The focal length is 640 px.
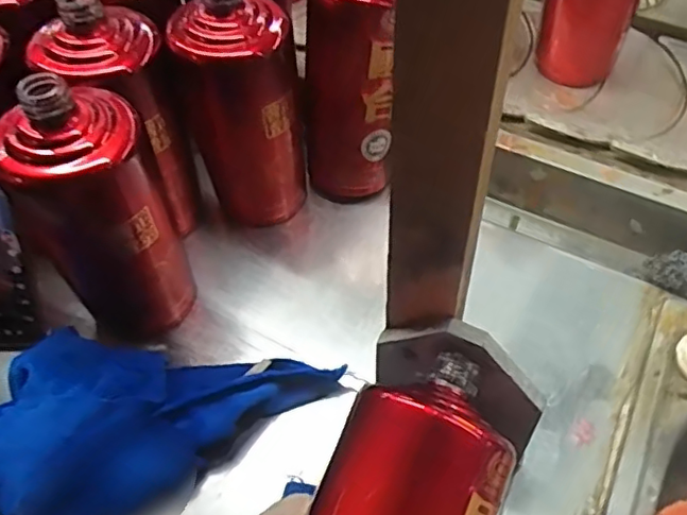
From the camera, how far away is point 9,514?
1.231 feet

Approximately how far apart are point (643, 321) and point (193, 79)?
365mm

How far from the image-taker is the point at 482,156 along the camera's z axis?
24.4 cm

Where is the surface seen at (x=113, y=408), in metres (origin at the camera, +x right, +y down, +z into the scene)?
(-0.137, 0.090, 0.394)

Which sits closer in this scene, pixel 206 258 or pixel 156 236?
pixel 156 236

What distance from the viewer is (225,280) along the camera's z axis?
1.649 ft

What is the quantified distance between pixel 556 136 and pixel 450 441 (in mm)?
343

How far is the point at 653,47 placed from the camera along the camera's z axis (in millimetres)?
587

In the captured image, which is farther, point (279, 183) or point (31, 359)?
point (279, 183)

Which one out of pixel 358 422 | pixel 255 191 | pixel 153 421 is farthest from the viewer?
pixel 255 191

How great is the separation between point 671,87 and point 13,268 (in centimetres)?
55.3

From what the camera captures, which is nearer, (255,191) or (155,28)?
(155,28)

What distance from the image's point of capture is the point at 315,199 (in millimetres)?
557

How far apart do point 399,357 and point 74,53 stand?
26.6 cm

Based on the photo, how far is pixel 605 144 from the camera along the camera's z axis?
525 millimetres

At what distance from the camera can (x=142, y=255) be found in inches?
15.79

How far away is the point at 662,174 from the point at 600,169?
57 millimetres

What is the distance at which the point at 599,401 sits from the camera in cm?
43.0

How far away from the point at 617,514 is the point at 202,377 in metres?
0.281

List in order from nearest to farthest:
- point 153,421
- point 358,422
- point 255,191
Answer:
point 358,422, point 153,421, point 255,191

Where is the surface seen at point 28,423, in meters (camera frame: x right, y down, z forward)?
(-0.182, 0.096, 0.386)

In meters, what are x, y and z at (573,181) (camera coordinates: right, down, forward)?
(0.190, -0.063, 0.513)

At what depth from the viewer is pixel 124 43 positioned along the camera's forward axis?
0.406m
